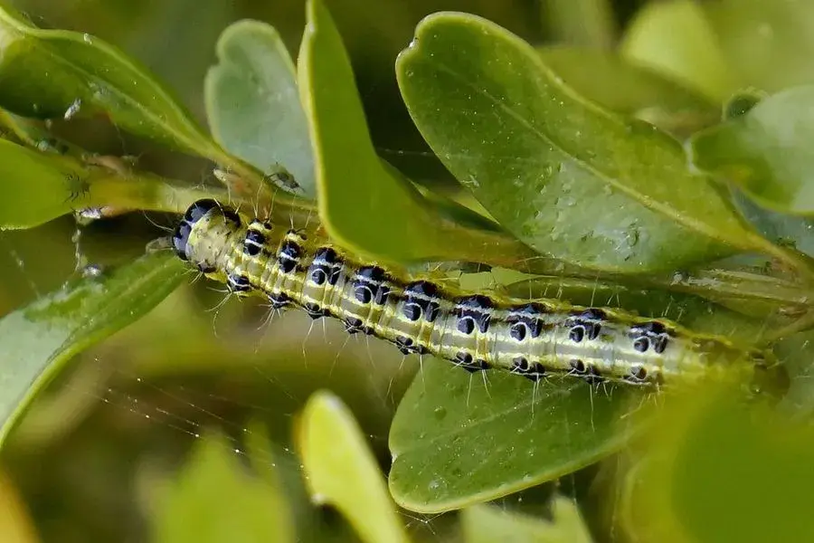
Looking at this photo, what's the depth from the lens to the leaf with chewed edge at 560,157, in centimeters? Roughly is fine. 7 centimeters.
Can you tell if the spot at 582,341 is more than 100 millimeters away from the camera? No.
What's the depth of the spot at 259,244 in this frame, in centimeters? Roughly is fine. 9 centimeters.
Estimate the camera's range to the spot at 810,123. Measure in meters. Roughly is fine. 0.06 meters.
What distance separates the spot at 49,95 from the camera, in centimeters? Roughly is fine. 7 centimeters.
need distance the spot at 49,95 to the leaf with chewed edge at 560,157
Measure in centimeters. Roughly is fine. 3 centimeters.
